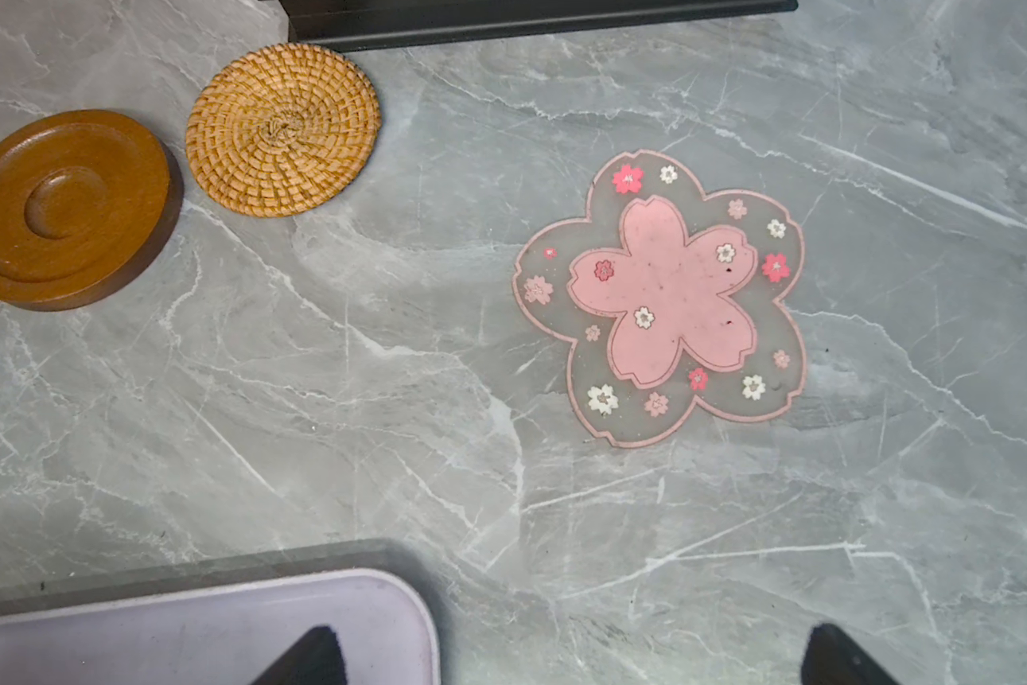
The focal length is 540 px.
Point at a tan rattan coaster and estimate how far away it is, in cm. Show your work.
Location: (285, 121)
Edge pixels: (213, 198), (349, 62)
Span in the image = √((349 - 213)² + (198 - 62)²) = 192 px
True span ≈ 10.6 cm
Depth = focal length × true span / span in the image = 540 × 10.6 / 192 = 29.8 cm
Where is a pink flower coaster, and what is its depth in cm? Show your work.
Location: (672, 277)
Edge pixels: (532, 320), (802, 264)
Span in the image = √((802 - 532)² + (320 - 264)²) = 276 px
True span ≈ 14.5 cm
Depth = focal length × true span / span in the image = 540 × 14.5 / 276 = 28.4 cm
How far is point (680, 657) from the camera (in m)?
0.230
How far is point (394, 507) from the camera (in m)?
0.247
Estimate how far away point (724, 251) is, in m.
0.286
